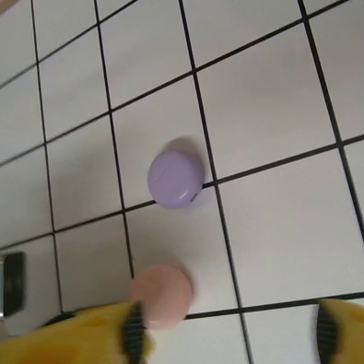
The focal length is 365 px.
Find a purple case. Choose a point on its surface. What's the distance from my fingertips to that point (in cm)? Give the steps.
Where the fingertips would meet: at (228, 320), depth ≈ 9.3 cm
Purple case: at (175, 179), depth ≈ 28.9 cm
Forward = object depth − fingertip depth = 28.9 − 9.3 = 19.6 cm
Right of the fingertips ≈ -3.8 cm
Down from the fingertips ≈ -4.0 cm
Distance = √(forward² + right² + down²) = √(19.6² + (-3.8)² + (-4.0)²) = 20.4 cm
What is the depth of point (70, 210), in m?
0.371
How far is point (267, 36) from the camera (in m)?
0.283
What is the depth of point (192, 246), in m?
0.298
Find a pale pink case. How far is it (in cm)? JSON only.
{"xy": [161, 296], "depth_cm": 27.8}
